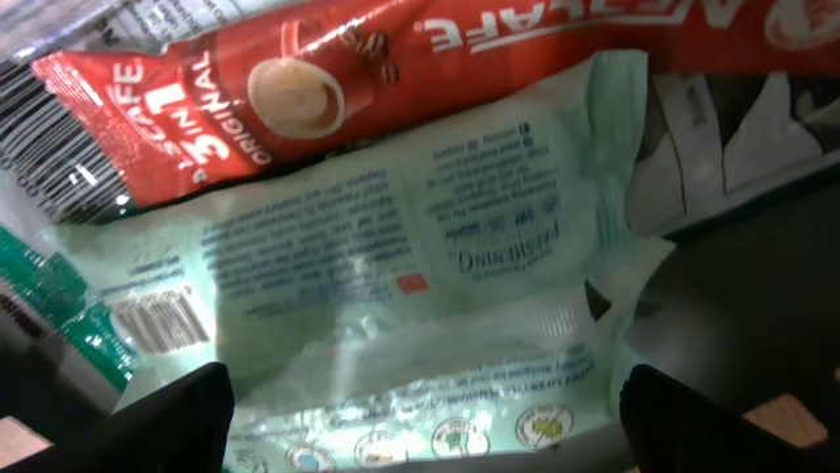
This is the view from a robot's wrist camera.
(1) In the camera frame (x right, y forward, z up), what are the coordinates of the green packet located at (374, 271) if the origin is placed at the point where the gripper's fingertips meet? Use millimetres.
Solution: (-8, -12, 27)
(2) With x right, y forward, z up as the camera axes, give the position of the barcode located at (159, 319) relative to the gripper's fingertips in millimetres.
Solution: (-57, -2, 16)
